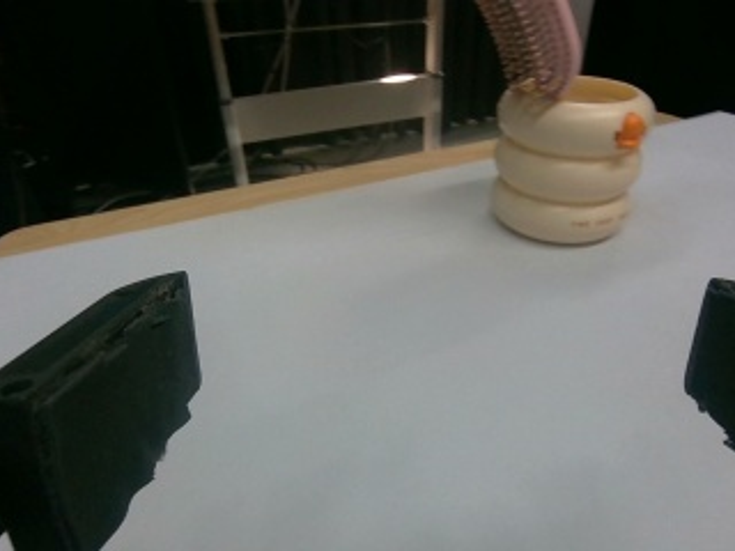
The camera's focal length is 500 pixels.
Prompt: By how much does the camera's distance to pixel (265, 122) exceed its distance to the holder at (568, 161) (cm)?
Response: 140.5

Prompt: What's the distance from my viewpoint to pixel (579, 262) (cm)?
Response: 33.2

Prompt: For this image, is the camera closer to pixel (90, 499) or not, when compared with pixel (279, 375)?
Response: yes

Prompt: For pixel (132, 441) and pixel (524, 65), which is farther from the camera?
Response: pixel (524, 65)

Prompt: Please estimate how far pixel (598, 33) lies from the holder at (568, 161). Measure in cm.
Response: 128.3

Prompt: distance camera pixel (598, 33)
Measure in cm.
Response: 133.5

